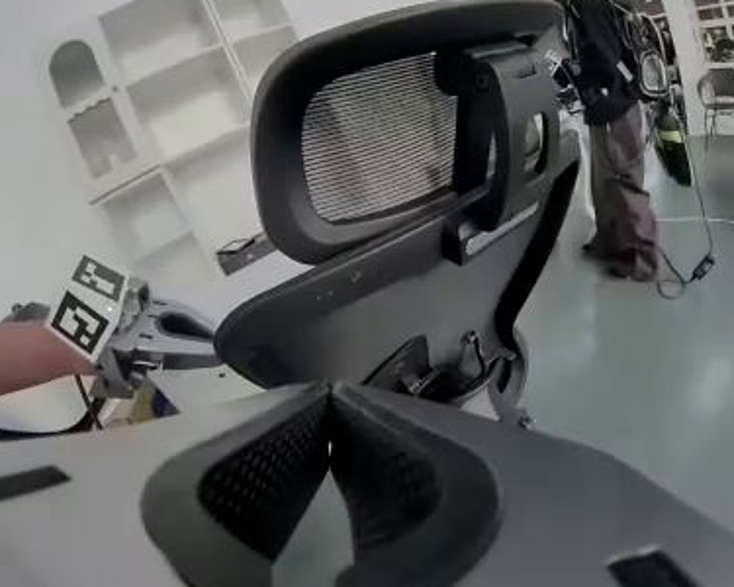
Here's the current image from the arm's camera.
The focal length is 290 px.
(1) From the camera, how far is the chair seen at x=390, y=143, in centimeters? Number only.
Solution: 19.4
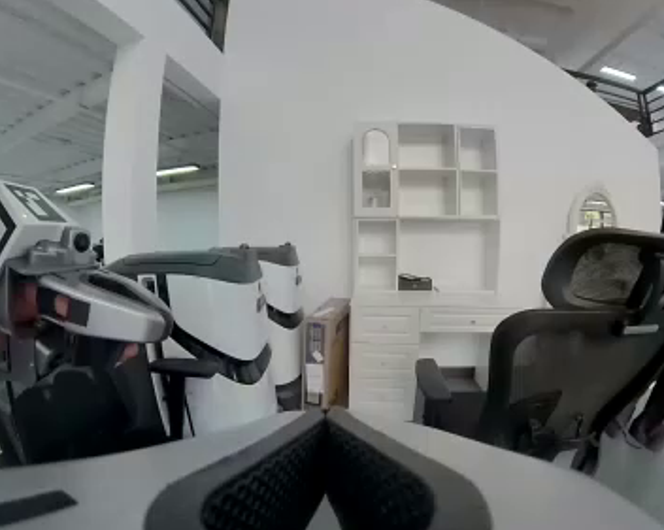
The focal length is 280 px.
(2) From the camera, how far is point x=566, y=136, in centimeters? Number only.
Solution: 177.5
